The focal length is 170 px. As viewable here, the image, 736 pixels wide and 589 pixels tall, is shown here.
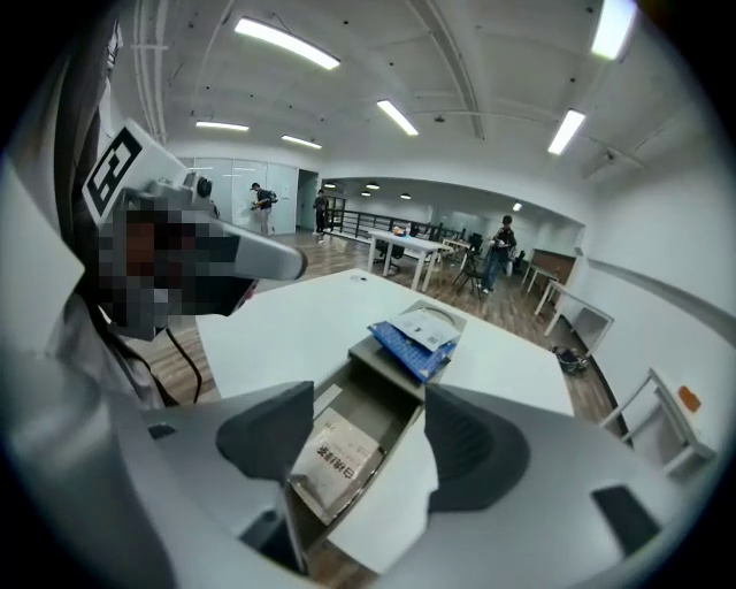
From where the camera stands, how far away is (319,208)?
5.14 m

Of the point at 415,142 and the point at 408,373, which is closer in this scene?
the point at 408,373

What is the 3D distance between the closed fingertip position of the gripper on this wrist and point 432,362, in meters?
0.13

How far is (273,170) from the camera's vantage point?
3967mm

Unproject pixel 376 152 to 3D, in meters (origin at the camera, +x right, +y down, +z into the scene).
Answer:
(0.182, -3.972, 3.895)

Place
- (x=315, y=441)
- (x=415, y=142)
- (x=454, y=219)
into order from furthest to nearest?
(x=454, y=219), (x=415, y=142), (x=315, y=441)

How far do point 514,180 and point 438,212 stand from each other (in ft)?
7.72

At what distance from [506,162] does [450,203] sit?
6.633 feet

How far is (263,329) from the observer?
0.32 meters

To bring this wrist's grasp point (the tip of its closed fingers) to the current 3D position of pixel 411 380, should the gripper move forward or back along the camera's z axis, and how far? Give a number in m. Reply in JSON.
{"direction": "forward", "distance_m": 0.083}

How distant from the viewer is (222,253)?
0.08 m

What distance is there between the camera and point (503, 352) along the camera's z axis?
36.3 centimetres

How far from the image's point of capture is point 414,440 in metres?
0.19

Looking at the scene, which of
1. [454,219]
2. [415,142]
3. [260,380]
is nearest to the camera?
[260,380]

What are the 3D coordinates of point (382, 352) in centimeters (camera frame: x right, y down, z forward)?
(1.7, 7.1, 22.4)

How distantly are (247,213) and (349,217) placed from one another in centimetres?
306.1

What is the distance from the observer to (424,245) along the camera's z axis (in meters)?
2.03

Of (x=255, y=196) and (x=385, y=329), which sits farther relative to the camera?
(x=255, y=196)

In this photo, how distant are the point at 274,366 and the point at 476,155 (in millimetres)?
4766

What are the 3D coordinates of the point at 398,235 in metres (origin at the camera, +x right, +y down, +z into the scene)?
(0.391, -0.871, 2.282)

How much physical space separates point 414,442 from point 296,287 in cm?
48.1

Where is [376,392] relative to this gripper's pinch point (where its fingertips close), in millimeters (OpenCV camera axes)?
(17, 82, 125)

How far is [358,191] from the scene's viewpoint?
16.967 ft

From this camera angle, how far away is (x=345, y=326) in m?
0.38

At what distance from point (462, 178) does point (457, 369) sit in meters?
4.45

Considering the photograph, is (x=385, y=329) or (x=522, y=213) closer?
(x=385, y=329)

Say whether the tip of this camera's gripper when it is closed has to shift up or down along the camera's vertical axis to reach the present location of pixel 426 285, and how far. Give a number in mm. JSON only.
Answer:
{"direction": "up", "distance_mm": 244}
